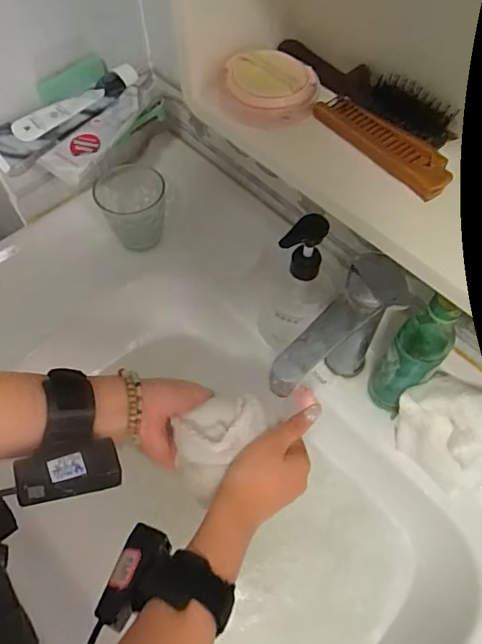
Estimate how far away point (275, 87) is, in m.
0.35
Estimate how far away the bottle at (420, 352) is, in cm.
47.4
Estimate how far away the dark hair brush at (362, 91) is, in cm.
36.7
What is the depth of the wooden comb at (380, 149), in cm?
34.3
